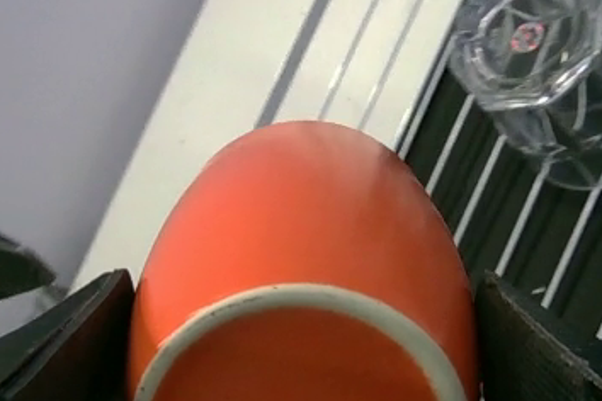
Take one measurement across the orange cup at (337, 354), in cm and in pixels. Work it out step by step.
Physical size: about 5.9 cm
Endpoints: (130, 354), (475, 354)
Size in the image = 475 - 130 = 345 px
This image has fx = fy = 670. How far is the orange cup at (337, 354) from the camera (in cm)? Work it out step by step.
Distance = focal length * physical size / size in the image = 670 * 5.9 / 345 = 11.5 cm
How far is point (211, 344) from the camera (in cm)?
10.5
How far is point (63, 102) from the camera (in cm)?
72.5
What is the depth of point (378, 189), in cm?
13.6
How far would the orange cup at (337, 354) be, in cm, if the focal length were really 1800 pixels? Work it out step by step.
Distance = focal length * physical size / size in the image = 1800 * 5.9 / 345 = 30.8 cm
